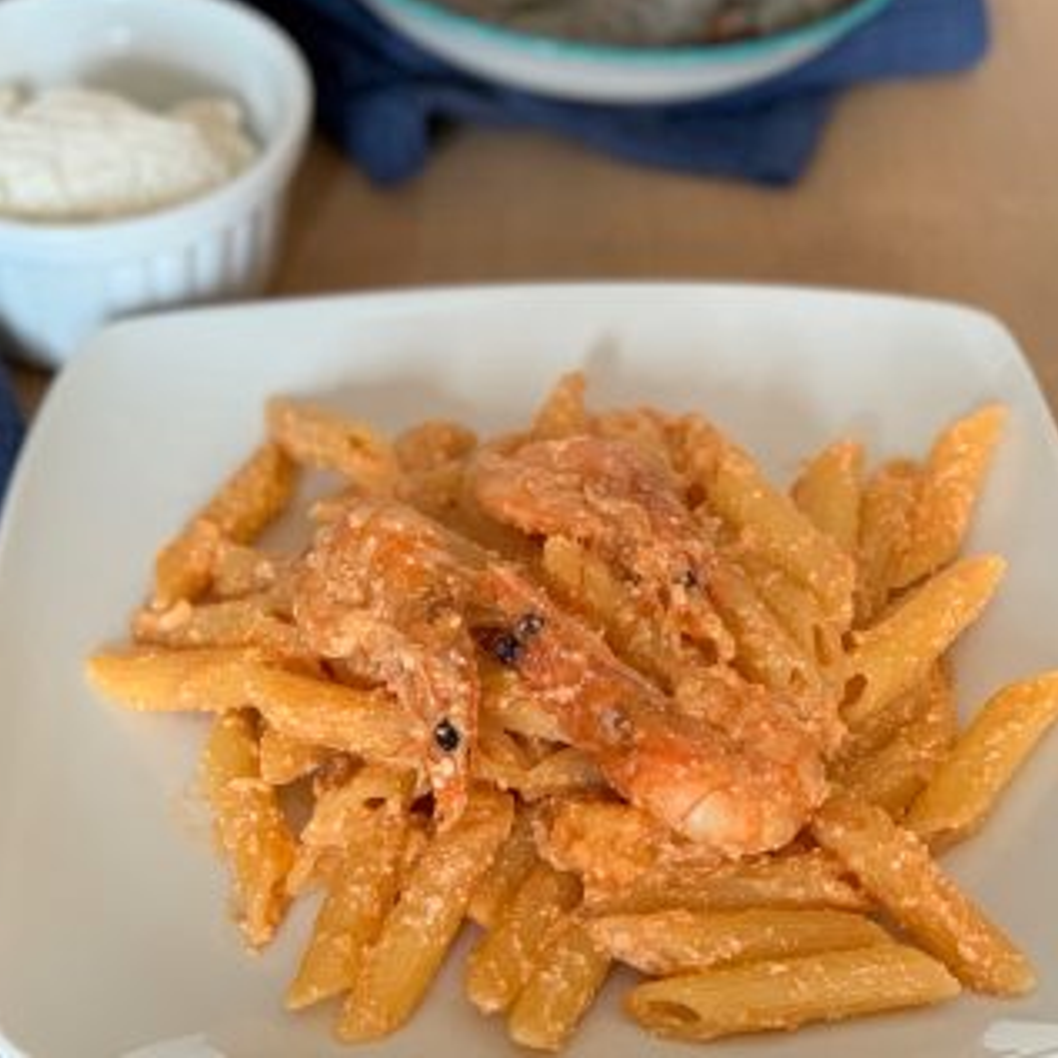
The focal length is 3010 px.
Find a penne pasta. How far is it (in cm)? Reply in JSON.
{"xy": [789, 992], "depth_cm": 47.9}
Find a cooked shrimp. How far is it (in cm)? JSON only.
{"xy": [659, 739], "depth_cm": 48.9}
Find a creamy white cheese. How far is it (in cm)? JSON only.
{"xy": [95, 151], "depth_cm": 62.5}
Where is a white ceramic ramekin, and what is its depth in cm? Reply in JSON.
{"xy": [105, 58], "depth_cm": 67.5}
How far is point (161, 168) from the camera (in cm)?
62.4
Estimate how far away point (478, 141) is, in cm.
69.9
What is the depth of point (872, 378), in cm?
59.3
